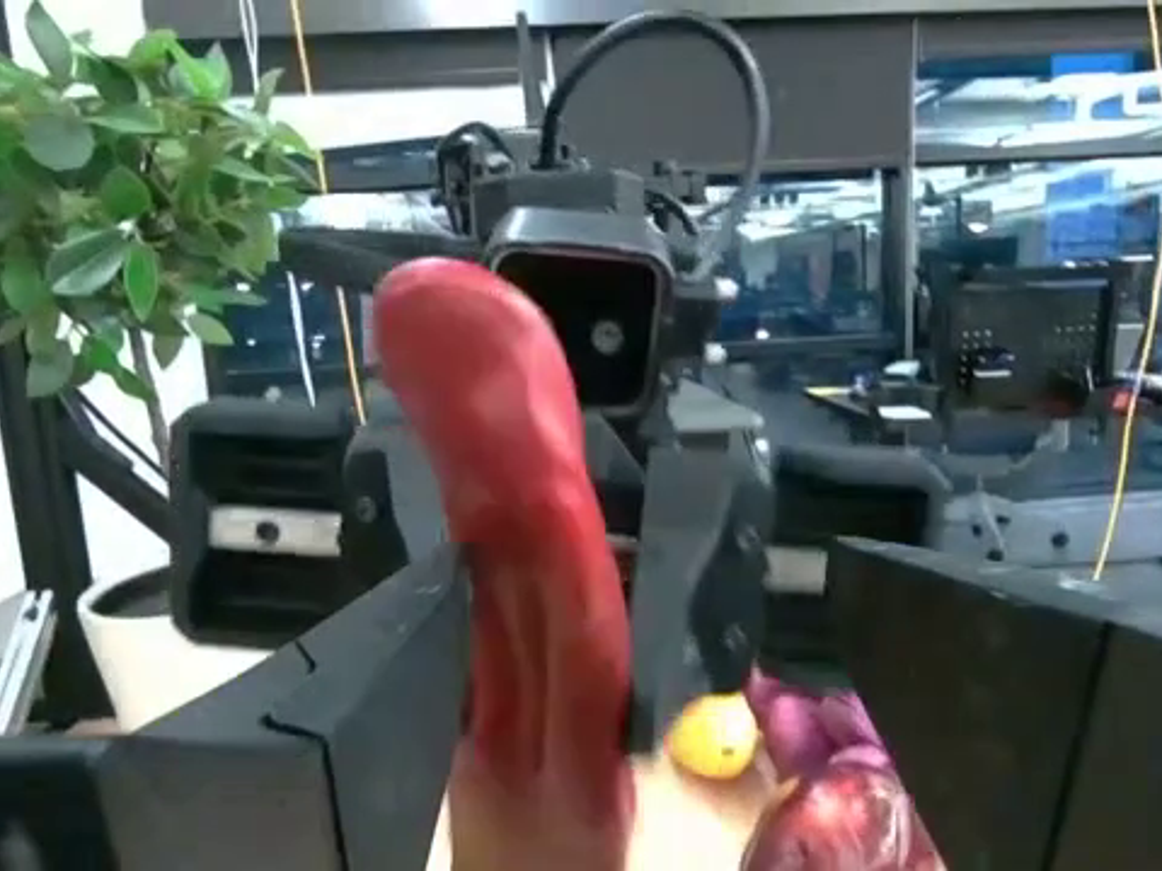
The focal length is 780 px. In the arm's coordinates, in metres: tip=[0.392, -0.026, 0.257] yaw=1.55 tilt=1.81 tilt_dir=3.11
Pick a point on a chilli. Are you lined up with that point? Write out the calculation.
Chilli: at (516, 557)
Where the gripper would land if lowered vertically: (659, 706)
Error right in the image ≈ -0.020 m
Error up in the image ≈ 0.003 m
Image right, in the arm's axes = (cos(yaw), sin(yaw)) = (cos(1.55), sin(1.55)) = (0.021, 1.000)
Image up, in the arm's axes = (-sin(yaw), cos(yaw)) = (-1.000, 0.021)
Move = error right × image right + error up × image up = -0.020 × (0.021, 1.000) + 0.003 × (-1.000, 0.021) = (-0.003, -0.020) m
New position = tip + move = (0.392, -0.026) + (-0.003, -0.020) = (0.389, -0.046) m
Length of the move = √((-0.003)² + (-0.020)²) = 0.02022 m
Lined up (within 0.02 m)? 0.02022 ≥ 0.02, so no
